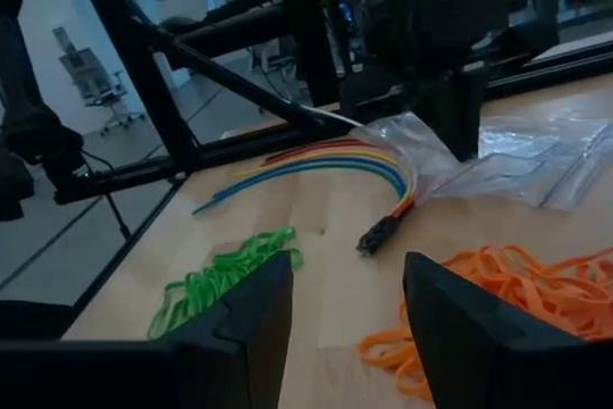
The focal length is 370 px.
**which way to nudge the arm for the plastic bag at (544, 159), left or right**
right

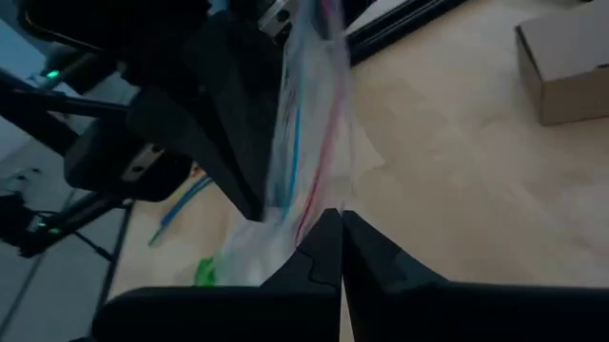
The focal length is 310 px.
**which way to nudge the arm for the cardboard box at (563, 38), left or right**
right

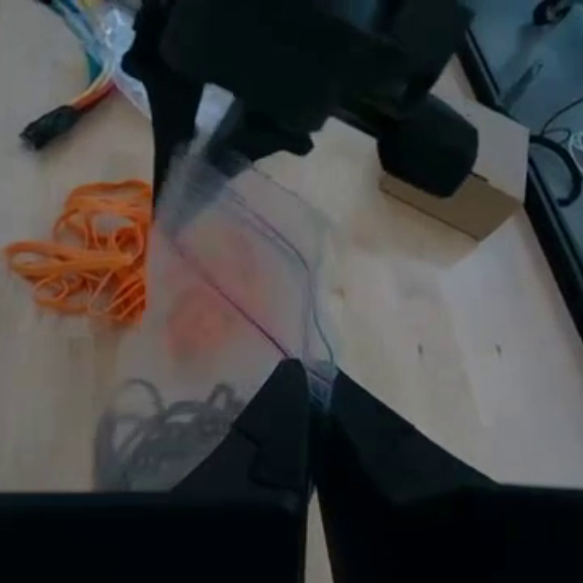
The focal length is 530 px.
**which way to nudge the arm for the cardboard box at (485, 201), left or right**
right

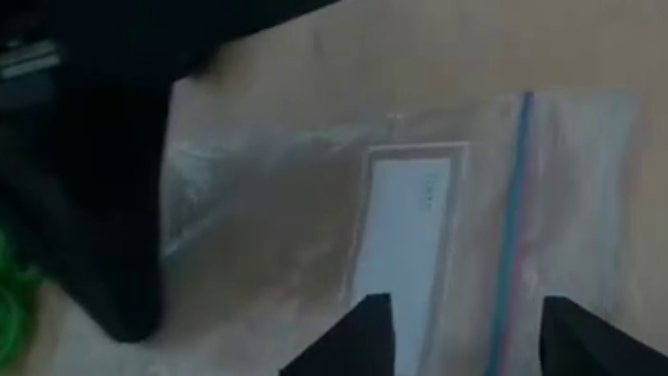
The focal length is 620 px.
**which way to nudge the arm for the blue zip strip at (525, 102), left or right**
right

